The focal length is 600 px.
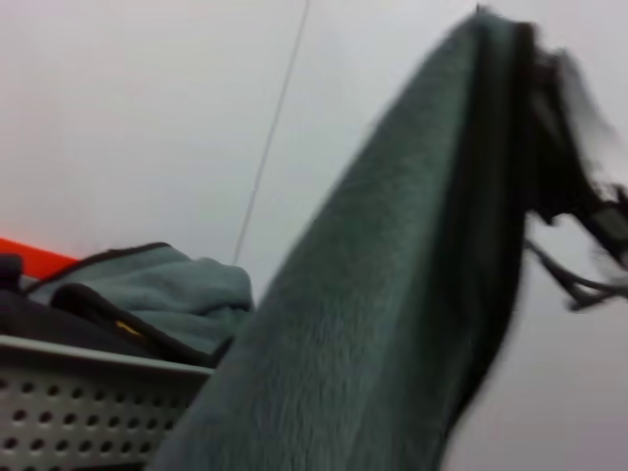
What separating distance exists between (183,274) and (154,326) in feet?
0.279

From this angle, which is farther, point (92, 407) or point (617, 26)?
point (617, 26)

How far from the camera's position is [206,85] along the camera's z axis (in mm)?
619

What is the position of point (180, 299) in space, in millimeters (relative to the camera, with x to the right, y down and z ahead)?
(-85, 41, 400)

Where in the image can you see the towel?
(392, 294)

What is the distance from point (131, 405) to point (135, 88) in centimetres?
37.6

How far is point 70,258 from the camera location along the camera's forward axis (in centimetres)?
50.9

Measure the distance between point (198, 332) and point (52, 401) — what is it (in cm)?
15.1

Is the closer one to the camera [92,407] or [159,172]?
[92,407]

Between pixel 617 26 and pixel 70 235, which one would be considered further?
pixel 617 26

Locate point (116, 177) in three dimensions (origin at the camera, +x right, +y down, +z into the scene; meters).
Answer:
(-0.174, -0.056, 0.547)

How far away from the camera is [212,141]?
2.072 feet

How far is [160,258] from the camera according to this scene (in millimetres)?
526

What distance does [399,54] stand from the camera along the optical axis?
88.4 cm

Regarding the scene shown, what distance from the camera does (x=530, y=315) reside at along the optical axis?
0.872 metres

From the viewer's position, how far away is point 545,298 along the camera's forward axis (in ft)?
2.846

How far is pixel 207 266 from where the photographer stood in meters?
0.466

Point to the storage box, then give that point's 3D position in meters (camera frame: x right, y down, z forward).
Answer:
[87, 412], at (-0.087, 0.069, 0.239)

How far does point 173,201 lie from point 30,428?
0.393 m
